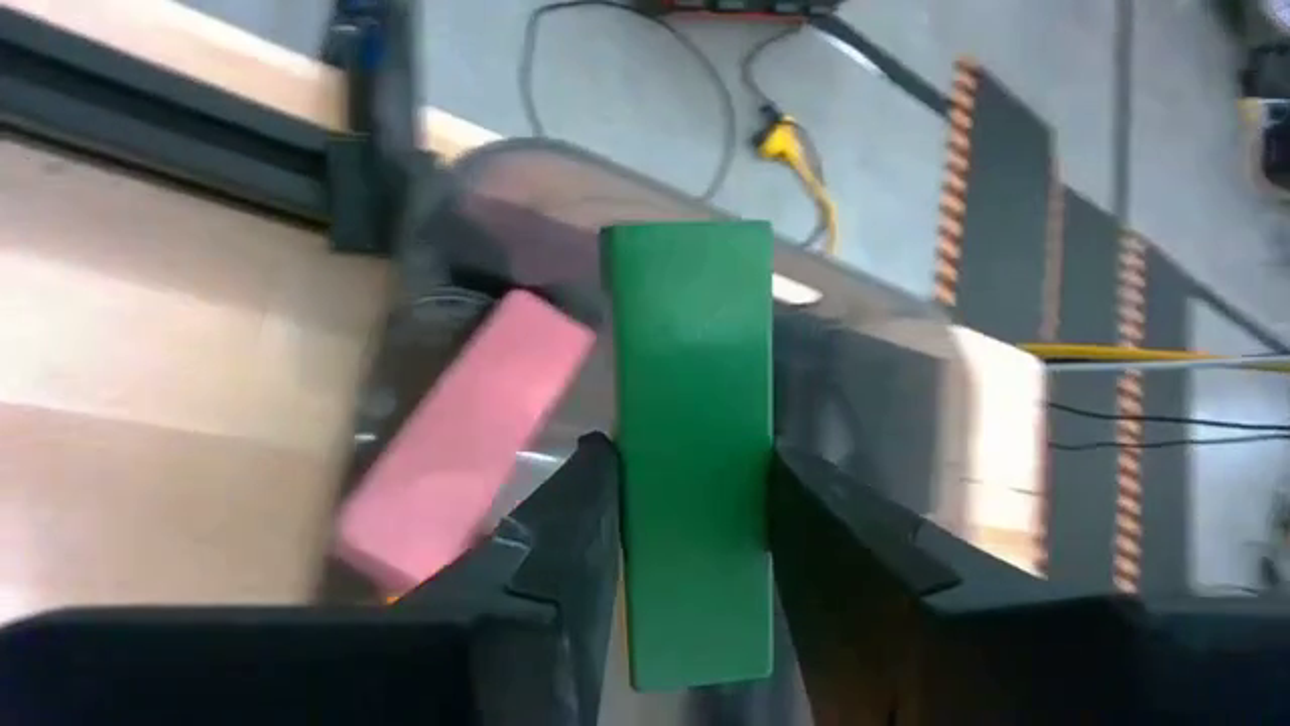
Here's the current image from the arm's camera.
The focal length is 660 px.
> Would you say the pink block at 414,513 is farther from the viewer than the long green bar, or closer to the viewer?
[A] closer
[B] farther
B
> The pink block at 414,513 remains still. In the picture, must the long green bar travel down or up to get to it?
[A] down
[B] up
A
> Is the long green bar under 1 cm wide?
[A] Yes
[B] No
B
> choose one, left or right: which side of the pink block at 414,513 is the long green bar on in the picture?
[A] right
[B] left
A
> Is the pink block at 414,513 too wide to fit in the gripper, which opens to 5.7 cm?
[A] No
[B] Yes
A
